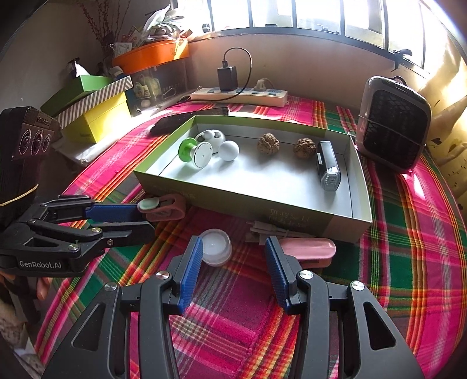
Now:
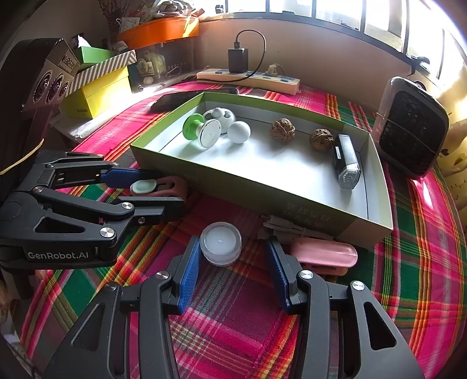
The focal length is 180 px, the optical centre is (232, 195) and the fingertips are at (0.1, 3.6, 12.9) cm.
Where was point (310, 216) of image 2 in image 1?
[292, 218]
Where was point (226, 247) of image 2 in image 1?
[218, 249]
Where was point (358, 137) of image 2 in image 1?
[340, 141]
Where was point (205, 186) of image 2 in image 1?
[201, 201]
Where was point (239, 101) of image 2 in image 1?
[228, 121]
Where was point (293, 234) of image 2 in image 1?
[277, 236]
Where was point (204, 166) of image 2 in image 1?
[198, 185]
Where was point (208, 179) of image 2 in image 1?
[203, 195]
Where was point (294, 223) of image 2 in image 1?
[277, 226]
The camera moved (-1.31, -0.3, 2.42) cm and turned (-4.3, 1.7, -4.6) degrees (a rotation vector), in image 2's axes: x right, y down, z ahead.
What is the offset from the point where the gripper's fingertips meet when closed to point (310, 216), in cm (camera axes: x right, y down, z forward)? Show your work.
In image 1: (292, 218)
Lens distortion: too large to triangulate
Estimated depth ≈ 11.6 cm
Right of the camera ≈ 5.5 cm
Down from the camera ≈ 1.4 cm
Offset = (right, down, depth) - fingertips = (5.5, 1.4, 11.6) - (0.1, 3.6, 12.9) = (5.4, -2.2, -1.3) cm
Between the fingers? no
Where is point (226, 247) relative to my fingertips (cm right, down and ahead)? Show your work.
In image 1: (218, 249)
Lens distortion: small
Corrected for the turn = (218, 249) rotated by (4.3, -1.7, 4.6) degrees = (209, 233)
Shift in x = 209 - 226 = -17 px
Pixels from centre = 209 - 232 = -23 px
Depth = (focal length × move right - pixels from centre × move ahead) / shift = (180 × (-1.31) - (-23) × 2.42) / (-17) = (-235.8 - (-55.66)) / (-17) = -180.14 / (-17) = 10.6 cm
Right of the camera = (x - centre x) × depth / focal length = (226 - 232) × 10.6 / 180 = -0.4 cm
Down from the camera = (y - centre y) × depth / focal length = (247 - 195) × 10.6 / 180 = 3.1 cm
Offset = (right, down, depth) - fingertips = (-0.4, 3.1, 10.6) - (0.1, 3.6, 12.9) = (-0.5, -0.5, -2.3) cm
Between the fingers? maybe
